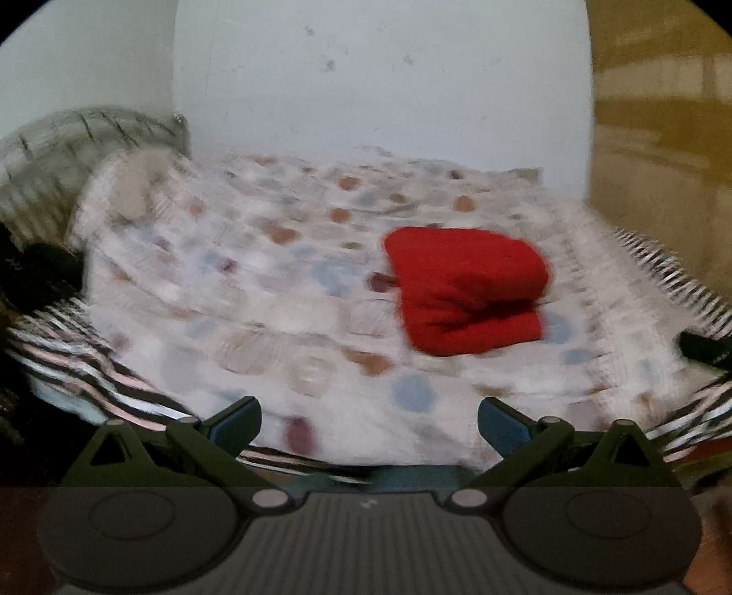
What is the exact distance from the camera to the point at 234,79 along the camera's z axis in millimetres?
1444

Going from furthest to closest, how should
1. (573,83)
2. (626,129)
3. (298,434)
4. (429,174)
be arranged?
(573,83)
(626,129)
(429,174)
(298,434)

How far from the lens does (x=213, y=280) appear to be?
585 mm

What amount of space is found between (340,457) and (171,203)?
0.825m

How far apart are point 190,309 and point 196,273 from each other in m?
0.153

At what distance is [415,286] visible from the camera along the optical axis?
35.7cm

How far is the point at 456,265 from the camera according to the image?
343 millimetres

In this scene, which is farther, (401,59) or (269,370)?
(401,59)

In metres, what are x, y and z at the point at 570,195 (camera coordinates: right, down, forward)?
(1.078, -0.659, 1.511)

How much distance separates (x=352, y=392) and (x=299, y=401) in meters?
0.055

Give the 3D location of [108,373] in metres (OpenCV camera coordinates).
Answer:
(-0.394, 0.084, 0.395)

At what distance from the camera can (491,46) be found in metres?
1.213

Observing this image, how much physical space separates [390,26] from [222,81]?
97.4cm

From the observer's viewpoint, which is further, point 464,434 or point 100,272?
point 100,272

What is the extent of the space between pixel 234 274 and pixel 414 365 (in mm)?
389

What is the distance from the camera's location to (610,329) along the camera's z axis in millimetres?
362

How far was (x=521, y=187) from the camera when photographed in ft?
2.952

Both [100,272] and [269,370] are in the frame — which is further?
[100,272]

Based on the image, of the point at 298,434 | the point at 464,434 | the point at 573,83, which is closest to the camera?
the point at 464,434

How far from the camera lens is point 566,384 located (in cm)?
30.7

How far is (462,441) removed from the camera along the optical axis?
284mm

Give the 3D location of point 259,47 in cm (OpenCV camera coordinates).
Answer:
(-60.6, -147.7, 134.1)

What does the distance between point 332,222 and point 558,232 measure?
539 mm
